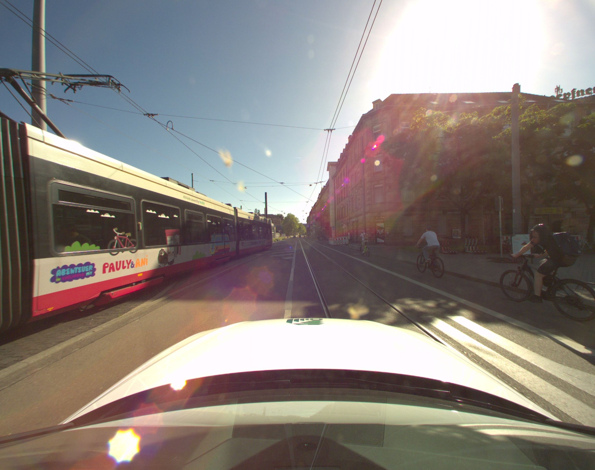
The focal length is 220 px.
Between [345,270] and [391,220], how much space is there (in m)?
17.7

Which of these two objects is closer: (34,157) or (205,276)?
(34,157)

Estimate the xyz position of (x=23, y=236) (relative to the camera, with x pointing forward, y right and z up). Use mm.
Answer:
(3256, -4063, -48)

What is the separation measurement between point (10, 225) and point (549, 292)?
9.05 meters

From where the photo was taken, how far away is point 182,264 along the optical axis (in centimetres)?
751

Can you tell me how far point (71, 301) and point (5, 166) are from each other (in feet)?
7.35

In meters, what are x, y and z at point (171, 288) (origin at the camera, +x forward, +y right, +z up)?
(6.47, -3.77, -1.57)

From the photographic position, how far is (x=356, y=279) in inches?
294

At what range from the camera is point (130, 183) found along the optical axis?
5.38m

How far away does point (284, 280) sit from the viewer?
24.5 feet

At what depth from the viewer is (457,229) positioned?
2472cm

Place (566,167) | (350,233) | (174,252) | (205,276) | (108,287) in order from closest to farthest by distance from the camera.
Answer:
(108,287) < (174,252) < (205,276) < (566,167) < (350,233)

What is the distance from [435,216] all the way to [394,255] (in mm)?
13718

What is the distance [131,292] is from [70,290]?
1.60 m

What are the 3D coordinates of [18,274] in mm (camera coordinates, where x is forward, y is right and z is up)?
(3203, -4068, -580)

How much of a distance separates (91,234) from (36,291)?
1.38 m

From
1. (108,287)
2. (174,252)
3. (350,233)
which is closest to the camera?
(108,287)

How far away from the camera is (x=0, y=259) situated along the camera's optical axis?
3.00m

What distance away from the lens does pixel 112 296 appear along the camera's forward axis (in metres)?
4.80

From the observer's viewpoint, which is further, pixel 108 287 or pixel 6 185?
pixel 108 287

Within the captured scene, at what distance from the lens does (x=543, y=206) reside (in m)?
25.1

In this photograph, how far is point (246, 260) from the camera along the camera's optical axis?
1313 centimetres

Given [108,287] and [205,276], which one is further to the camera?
[205,276]
